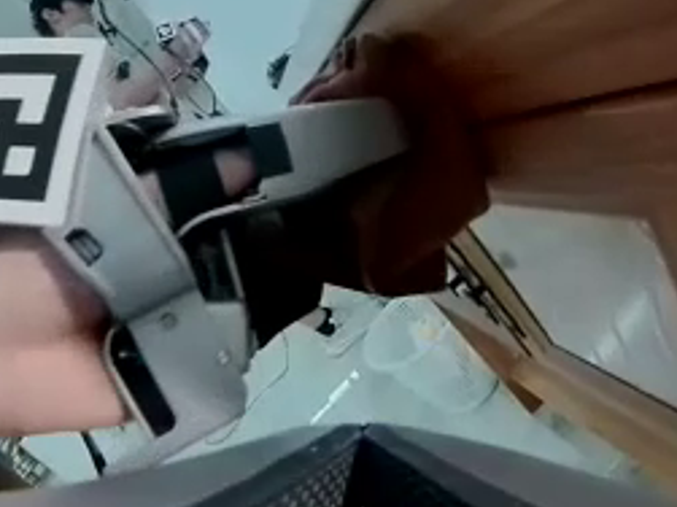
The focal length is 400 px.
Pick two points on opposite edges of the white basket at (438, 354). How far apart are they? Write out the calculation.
True span ≈ 32.3 cm
Edges: (380, 312), (473, 406)
Span in pixels = √((473 - 380)² + (406 - 312)²) = 132 px
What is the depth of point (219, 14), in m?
3.314
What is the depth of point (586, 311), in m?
0.239
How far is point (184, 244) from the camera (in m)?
0.139
